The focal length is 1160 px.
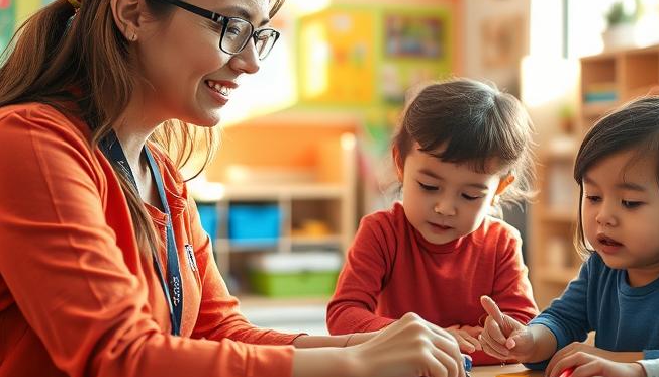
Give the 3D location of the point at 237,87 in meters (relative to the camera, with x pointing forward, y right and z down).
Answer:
(1.62, -0.13, -0.14)

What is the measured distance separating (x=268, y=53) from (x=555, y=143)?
3.60m

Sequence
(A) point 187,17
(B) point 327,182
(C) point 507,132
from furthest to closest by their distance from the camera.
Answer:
(B) point 327,182 > (C) point 507,132 > (A) point 187,17

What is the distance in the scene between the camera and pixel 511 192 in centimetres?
225

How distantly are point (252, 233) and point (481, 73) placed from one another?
5.02 ft

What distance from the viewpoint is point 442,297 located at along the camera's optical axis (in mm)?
1986

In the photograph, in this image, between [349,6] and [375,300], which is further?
[349,6]

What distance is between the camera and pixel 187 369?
44.5 inches

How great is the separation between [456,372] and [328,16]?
17.0 ft

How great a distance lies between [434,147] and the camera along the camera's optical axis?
1.90 m

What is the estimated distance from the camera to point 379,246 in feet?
6.58

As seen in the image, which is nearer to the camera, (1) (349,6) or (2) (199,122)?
(2) (199,122)

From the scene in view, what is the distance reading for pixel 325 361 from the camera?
3.78 feet

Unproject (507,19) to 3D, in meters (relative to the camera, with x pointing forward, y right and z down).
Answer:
(5.98, 0.93, -0.88)

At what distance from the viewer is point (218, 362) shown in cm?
114

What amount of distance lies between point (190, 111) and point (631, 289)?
66cm

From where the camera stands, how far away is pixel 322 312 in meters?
5.84

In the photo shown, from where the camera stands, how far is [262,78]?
6.12 m

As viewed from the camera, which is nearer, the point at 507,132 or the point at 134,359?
the point at 134,359

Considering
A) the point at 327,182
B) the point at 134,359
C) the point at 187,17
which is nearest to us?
the point at 134,359

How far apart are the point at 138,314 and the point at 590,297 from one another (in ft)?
2.63

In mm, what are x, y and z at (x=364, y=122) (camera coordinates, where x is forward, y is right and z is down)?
(6303, 191, -356)

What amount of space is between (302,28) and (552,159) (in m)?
1.63
